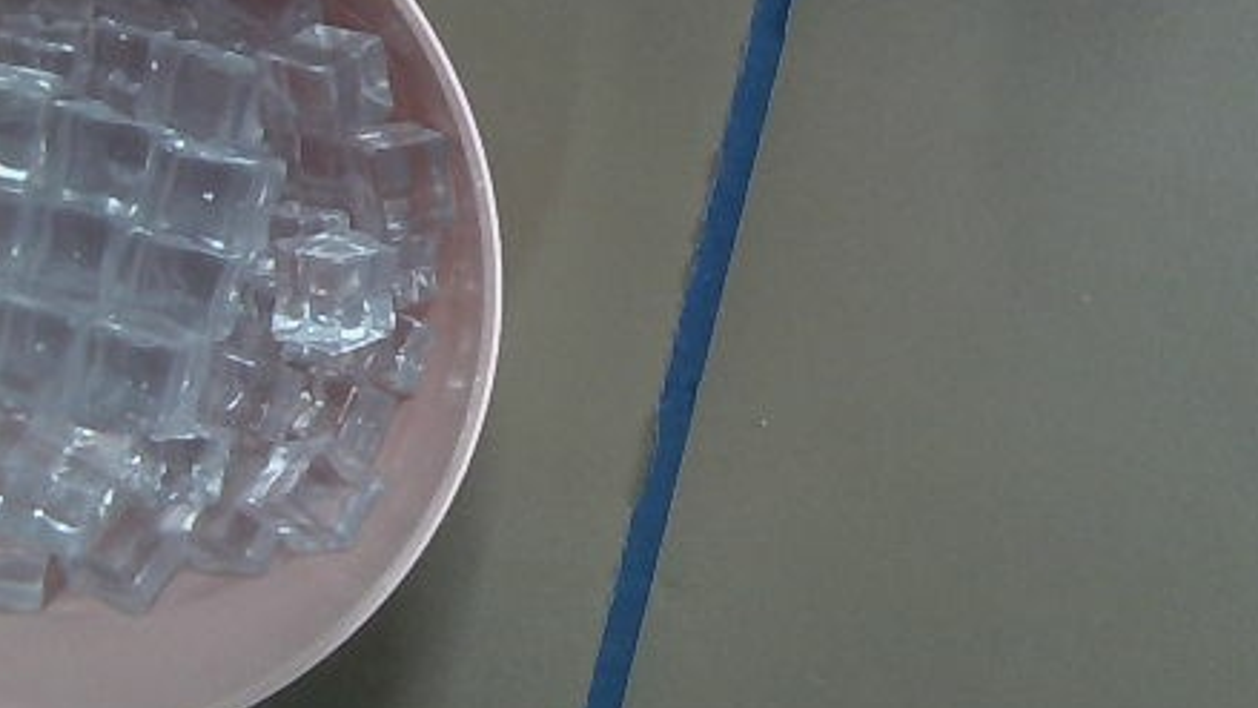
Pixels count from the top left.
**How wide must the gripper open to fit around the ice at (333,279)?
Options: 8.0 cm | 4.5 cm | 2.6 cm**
2.6 cm

